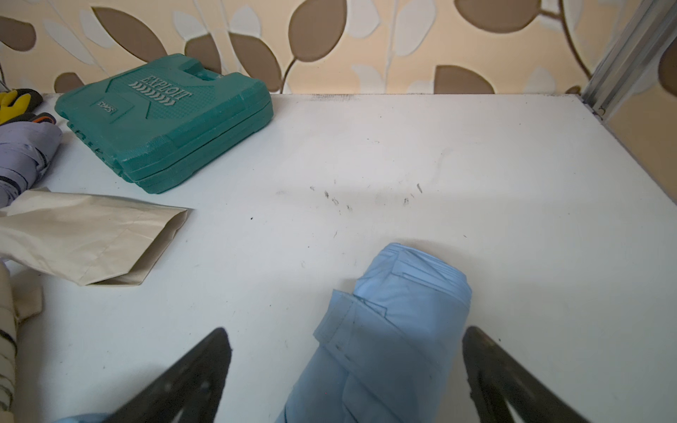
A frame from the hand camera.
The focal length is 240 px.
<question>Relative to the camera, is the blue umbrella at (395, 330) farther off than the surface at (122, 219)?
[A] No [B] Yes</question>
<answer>A</answer>
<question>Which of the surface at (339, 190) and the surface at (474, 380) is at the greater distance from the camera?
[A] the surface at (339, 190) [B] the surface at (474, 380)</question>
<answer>A</answer>
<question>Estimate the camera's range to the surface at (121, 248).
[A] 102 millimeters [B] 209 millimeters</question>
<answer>B</answer>
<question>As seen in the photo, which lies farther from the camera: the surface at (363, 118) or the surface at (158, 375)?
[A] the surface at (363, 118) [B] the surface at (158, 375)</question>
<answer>A</answer>
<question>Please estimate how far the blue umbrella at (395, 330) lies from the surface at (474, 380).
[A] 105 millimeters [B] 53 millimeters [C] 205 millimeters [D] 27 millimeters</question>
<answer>B</answer>
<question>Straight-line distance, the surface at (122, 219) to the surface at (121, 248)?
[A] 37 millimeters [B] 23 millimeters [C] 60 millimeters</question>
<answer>A</answer>
